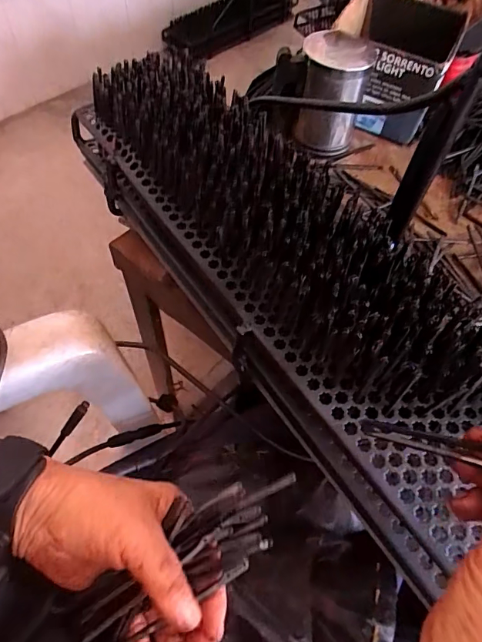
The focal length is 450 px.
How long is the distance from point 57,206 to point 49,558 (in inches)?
46.06

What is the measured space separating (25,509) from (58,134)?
1346 millimetres

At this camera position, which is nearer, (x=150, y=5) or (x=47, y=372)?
(x=47, y=372)

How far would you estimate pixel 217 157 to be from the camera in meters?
0.351

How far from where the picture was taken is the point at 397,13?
1.763 feet

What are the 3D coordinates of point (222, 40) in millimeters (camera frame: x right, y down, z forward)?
(-71, -1099, 1718)

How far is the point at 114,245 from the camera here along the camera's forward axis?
0.472 m

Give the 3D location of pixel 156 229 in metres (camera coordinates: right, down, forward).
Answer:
(-0.074, -0.081, 0.388)

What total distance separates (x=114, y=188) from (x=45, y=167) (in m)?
0.961

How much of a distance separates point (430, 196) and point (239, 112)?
269mm

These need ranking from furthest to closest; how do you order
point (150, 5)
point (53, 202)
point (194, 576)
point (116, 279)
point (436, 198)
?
point (150, 5) > point (53, 202) > point (116, 279) > point (436, 198) > point (194, 576)

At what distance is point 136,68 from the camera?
42.4 cm

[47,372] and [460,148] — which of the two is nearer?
[47,372]

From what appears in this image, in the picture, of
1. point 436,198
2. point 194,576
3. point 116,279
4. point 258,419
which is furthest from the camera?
point 116,279

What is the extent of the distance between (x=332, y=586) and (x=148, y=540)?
0.582 ft

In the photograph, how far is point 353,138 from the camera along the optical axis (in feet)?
1.867

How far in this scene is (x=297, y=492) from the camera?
0.366 metres

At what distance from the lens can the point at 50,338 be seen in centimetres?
31.6

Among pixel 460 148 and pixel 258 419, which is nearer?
pixel 258 419

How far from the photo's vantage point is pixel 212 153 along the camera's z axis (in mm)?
351

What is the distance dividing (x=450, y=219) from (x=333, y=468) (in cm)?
34.1

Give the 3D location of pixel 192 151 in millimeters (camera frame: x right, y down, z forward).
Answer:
(-38, -133, 346)

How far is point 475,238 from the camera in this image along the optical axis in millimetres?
484
